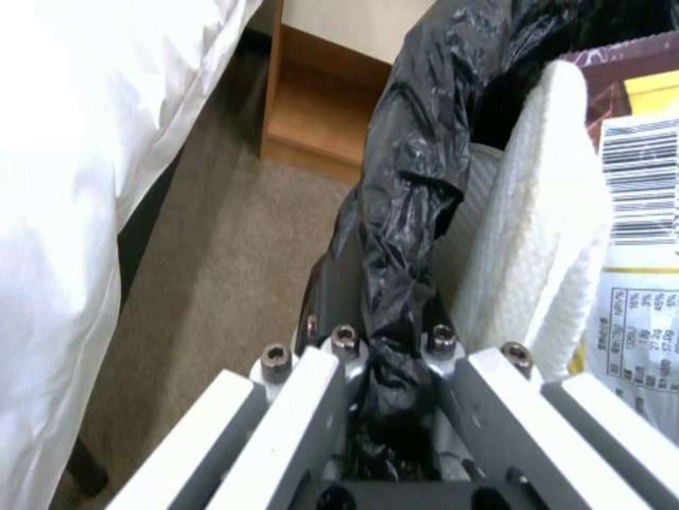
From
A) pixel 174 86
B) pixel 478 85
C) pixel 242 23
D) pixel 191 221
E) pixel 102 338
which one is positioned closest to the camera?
pixel 478 85

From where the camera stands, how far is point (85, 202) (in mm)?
193

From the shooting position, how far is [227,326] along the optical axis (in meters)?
0.653

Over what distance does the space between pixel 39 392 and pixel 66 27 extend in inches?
5.56

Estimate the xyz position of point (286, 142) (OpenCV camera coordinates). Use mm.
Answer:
(-131, -202, 858)

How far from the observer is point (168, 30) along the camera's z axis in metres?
0.258

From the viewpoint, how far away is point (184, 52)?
28.9cm

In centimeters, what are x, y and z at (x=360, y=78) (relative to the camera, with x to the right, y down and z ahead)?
(6.3, -38.3, 102.8)

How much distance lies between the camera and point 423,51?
0.116 m

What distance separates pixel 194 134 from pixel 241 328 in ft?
1.354

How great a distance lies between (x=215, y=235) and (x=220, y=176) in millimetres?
134

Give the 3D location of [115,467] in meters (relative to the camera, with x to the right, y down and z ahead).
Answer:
(-0.325, 0.236, 0.497)

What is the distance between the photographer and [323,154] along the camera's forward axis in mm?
880

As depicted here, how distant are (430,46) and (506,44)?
0.095ft

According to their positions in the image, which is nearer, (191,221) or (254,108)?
(191,221)

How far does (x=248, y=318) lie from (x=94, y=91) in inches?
20.23

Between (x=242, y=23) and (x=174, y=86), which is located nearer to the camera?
(x=174, y=86)

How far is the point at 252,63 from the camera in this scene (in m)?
1.052

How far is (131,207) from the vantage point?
0.295 metres

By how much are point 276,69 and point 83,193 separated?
63.0 cm

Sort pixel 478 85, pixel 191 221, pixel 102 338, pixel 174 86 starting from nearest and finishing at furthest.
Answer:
pixel 478 85 → pixel 102 338 → pixel 174 86 → pixel 191 221

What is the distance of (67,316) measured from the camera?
0.615ft

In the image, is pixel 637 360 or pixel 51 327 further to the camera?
pixel 51 327
